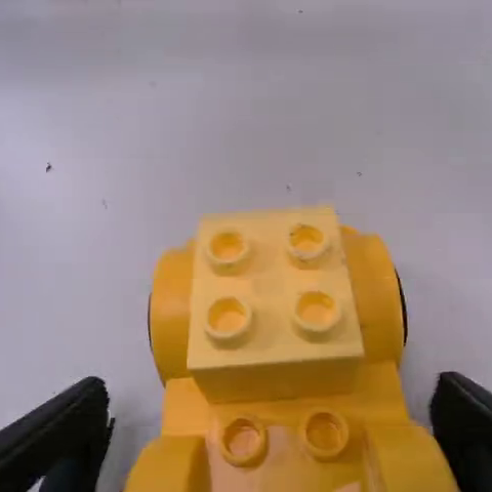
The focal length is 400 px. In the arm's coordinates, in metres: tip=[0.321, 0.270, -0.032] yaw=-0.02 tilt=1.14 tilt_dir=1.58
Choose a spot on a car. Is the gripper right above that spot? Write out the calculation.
Car: pixel (284, 451)
Where the gripper would land: (272, 398)
Offset right in the picture ≈ 0.003 m
Offset up in the picture ≈ -0.014 m
Picture right, in the arm's axes = (cos(yaw), sin(yaw)) = (cos(-0.02), sin(-0.02)) = (1.000, -0.020)
Picture up, in the arm's axes = (-sin(yaw), cos(yaw)) = (0.020, 1.000)
Move = offset right × picture right + offset up × picture up = 0.003 × (1.000, -0.020) + (-0.014) × (0.020, 1.000) = (0.003, -0.014) m
New position = tip + move = (0.321, 0.270) + (0.003, -0.014) = (0.324, 0.256) m
Distance to move = √(0.003² + (-0.014)²) = 0.014 m
Lined up (within 0.02 m)? 0.014 < 0.02, so yes
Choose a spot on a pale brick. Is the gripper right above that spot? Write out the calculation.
Pale brick: pixel (276, 292)
Where the gripper would land: (272, 398)
Offset right in the picture ≈ 0.003 m
Offset up in the picture ≈ 0.012 m
Picture right, in the arm's axes = (cos(yaw), sin(yaw)) = (cos(-0.02), sin(-0.02)) = (1.000, -0.020)
Picture up, in the arm's axes = (-sin(yaw), cos(yaw)) = (0.020, 1.000)
Move = offset right × picture right + offset up × picture up = 0.003 × (1.000, -0.020) + 0.012 × (0.020, 1.000) = (0.003, 0.012) m
New position = tip + move = (0.321, 0.270) + (0.003, 0.012) = (0.324, 0.282) m
Distance to move = √(0.003² + 0.012²) = 0.012 m
Lined up (within 0.02 m)? 0.012 < 0.02, so yes
